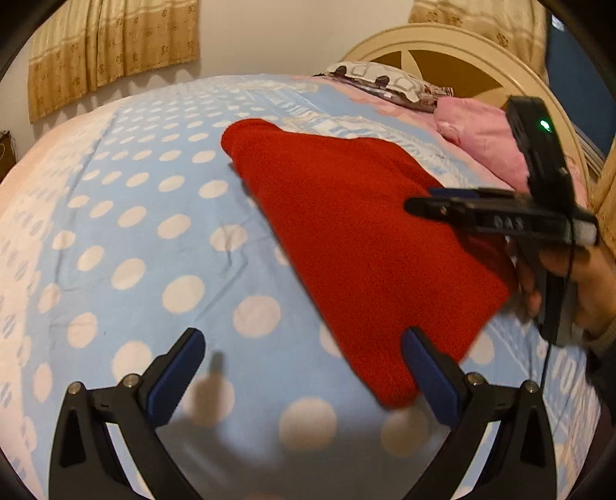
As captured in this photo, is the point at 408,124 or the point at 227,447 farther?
the point at 408,124

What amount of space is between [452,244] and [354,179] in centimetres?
9.4

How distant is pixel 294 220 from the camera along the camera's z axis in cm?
16.2

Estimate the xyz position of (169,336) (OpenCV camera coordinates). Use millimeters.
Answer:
(-83, 47, 127)

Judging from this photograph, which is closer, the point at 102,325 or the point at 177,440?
the point at 177,440

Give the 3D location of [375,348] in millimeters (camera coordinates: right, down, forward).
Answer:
(41, 48, 120)

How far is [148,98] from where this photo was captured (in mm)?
524

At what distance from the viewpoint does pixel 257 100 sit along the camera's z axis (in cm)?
46.2

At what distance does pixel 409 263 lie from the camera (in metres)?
0.14

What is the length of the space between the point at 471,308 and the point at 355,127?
0.40 metres

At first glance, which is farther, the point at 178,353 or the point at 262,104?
the point at 262,104

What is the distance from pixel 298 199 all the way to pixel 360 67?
1.14m

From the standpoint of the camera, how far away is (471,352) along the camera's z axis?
0.13 m

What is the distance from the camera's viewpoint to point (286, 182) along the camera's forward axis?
0.568ft

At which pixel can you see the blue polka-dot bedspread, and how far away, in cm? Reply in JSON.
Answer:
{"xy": [127, 246], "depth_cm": 16.5}

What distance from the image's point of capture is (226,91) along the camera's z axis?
533 millimetres

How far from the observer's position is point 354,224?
15.3 centimetres

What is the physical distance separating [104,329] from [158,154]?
0.26 meters
